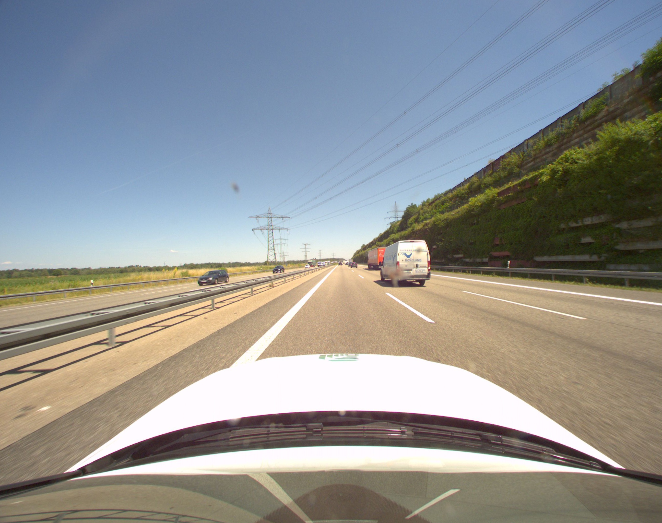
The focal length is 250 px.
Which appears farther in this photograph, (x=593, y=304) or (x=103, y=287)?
(x=103, y=287)

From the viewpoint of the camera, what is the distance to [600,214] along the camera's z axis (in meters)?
16.1

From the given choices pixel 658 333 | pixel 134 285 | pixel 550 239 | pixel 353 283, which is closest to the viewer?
pixel 658 333

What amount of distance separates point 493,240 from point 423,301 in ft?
74.3

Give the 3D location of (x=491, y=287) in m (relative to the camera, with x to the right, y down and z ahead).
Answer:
(8.22, 1.45, 13.10)

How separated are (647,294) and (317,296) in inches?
501

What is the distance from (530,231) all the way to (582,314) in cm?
1862

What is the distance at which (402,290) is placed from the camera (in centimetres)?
1324

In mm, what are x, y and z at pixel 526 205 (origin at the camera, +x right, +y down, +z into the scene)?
(17342, -4859, 22541)

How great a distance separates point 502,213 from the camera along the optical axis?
2582 cm

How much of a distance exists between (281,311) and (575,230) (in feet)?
72.7

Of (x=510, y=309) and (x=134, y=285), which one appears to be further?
(x=134, y=285)

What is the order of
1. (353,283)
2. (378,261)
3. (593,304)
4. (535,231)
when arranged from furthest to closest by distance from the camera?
1. (378,261)
2. (535,231)
3. (353,283)
4. (593,304)

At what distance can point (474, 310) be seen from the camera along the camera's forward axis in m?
7.40

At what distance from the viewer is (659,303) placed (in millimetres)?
7927

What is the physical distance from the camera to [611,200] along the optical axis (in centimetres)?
1519

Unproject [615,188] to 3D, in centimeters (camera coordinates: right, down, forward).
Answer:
(1682, -424, 1489)

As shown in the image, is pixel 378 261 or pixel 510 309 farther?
pixel 378 261

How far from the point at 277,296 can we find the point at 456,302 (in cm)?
753

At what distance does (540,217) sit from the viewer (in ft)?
68.1

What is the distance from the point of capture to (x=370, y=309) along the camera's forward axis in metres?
7.90

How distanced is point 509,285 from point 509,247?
12412 millimetres

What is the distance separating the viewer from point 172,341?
5033mm
